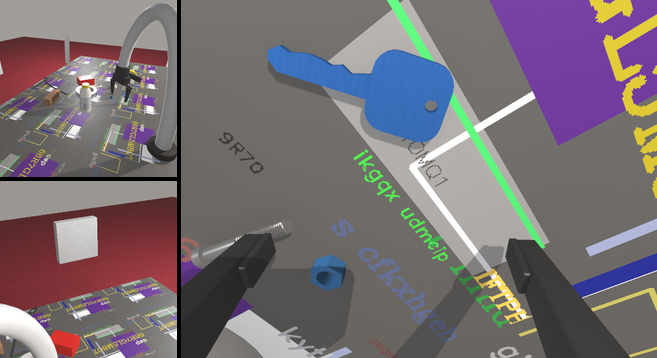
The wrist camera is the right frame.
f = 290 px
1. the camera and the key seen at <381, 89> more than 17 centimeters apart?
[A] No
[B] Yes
A
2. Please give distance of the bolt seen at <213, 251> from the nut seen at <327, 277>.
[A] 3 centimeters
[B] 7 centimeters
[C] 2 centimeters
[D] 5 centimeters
D
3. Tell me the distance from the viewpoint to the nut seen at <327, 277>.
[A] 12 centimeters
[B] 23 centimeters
A
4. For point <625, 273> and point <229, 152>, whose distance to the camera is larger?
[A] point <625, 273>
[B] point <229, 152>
A
